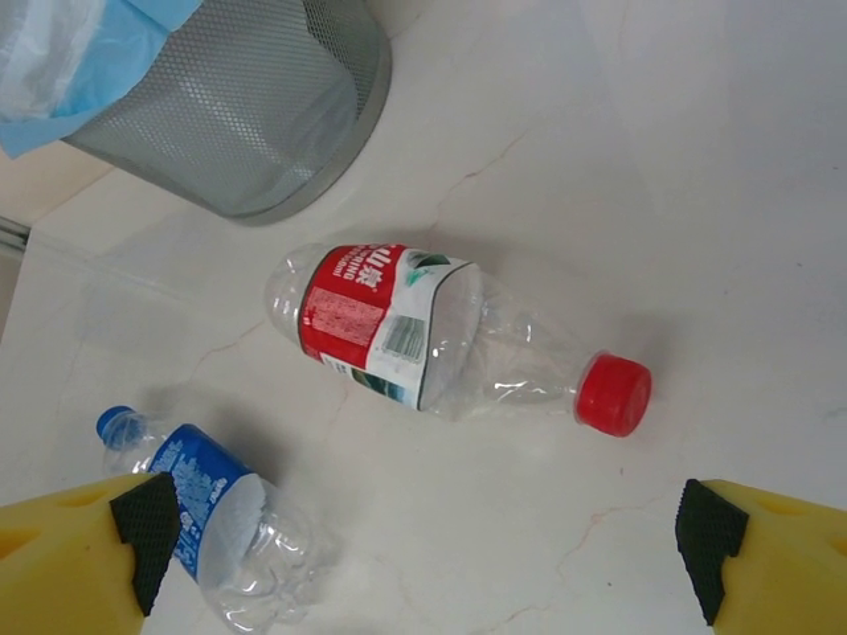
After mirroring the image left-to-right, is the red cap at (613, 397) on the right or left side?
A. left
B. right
A.
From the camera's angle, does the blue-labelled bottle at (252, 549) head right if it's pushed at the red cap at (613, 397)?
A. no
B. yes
B.
